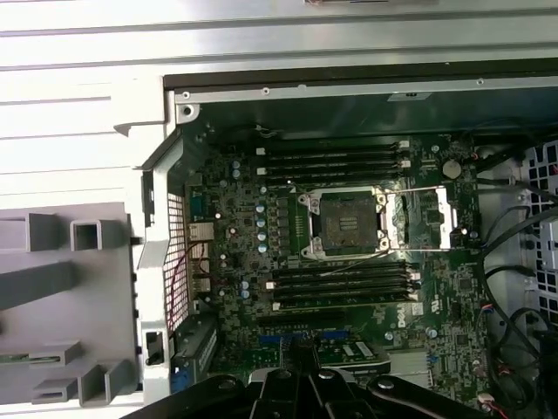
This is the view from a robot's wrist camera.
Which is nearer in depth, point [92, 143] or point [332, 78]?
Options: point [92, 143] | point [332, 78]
point [332, 78]
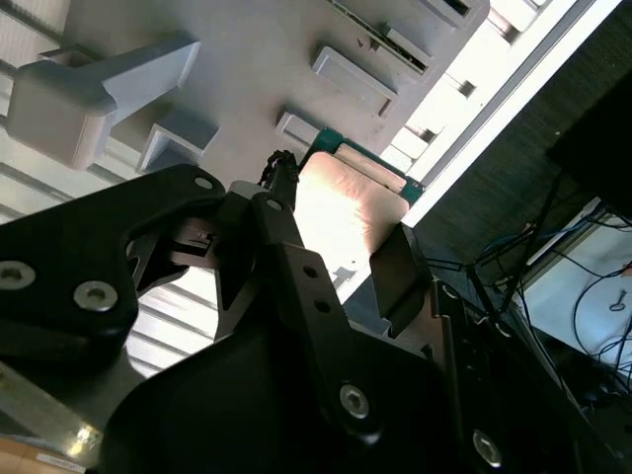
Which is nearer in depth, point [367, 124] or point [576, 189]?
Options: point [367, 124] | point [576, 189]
point [367, 124]
